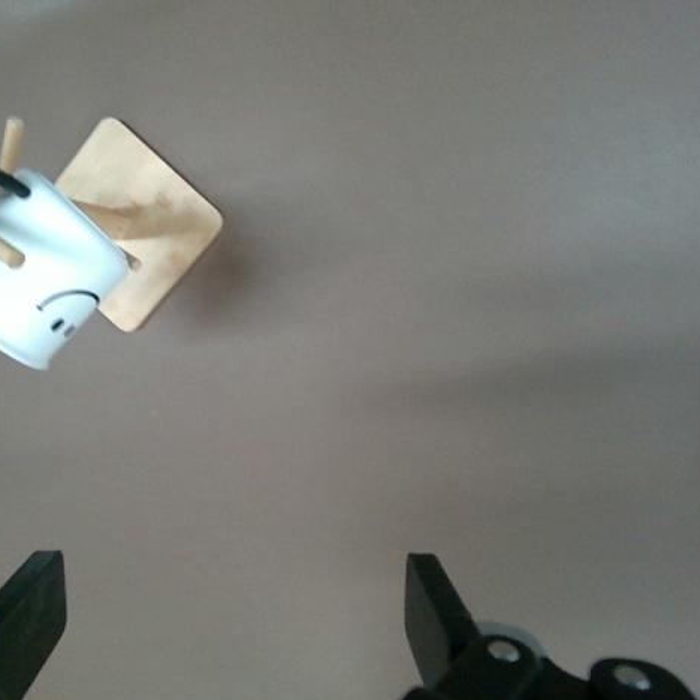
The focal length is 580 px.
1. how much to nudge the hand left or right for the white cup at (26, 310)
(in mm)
left: 129
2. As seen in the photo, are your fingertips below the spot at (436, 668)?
no
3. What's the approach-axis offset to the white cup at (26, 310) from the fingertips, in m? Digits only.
0.170
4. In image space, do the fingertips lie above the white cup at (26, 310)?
no
